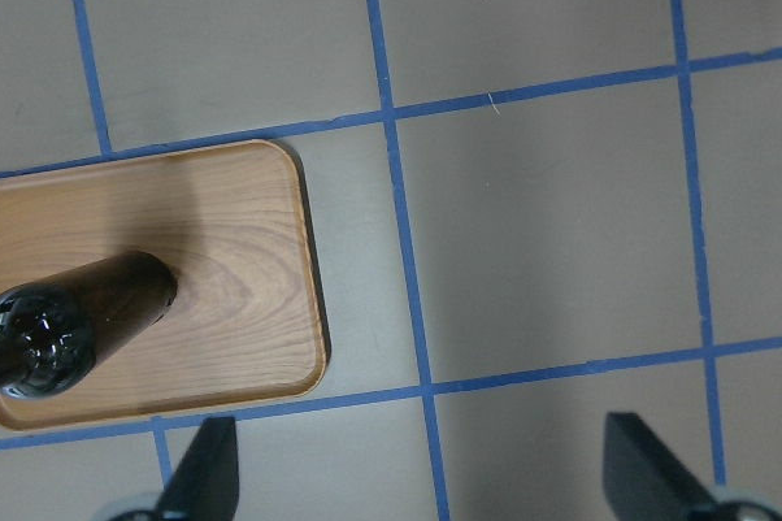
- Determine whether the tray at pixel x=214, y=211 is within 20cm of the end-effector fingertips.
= no
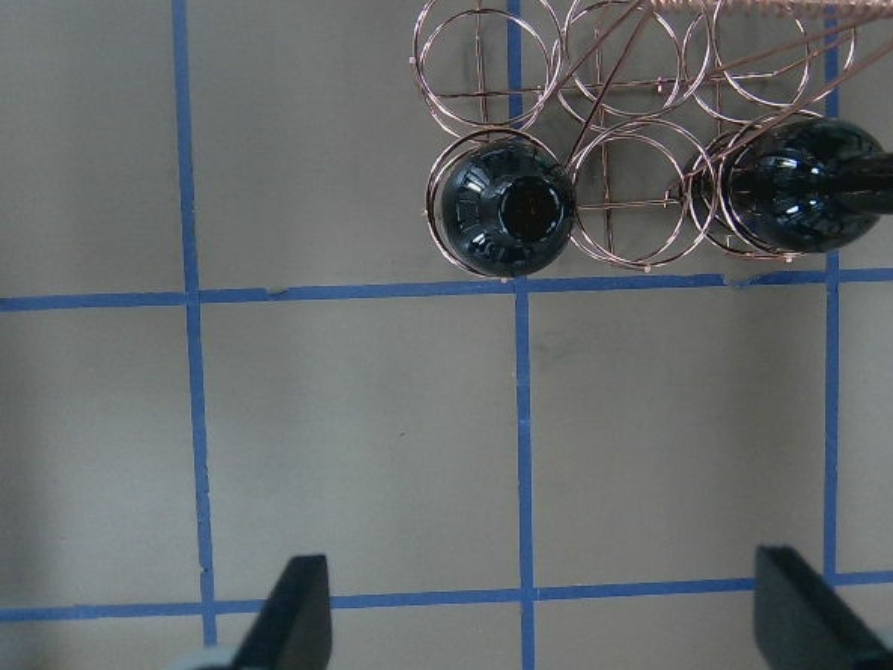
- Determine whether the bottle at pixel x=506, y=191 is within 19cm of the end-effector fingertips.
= yes
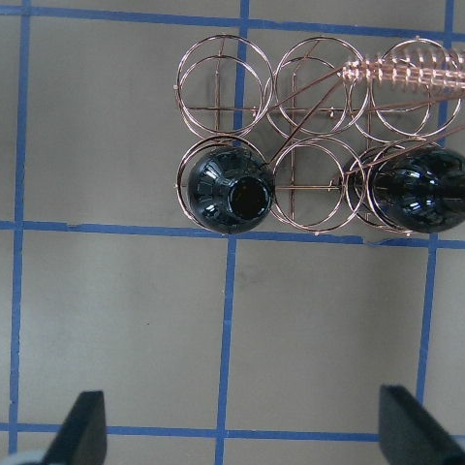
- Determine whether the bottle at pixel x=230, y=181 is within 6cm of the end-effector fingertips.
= no
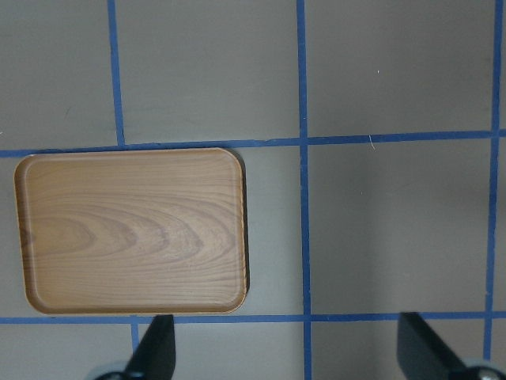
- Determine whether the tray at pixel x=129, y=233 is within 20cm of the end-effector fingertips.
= no
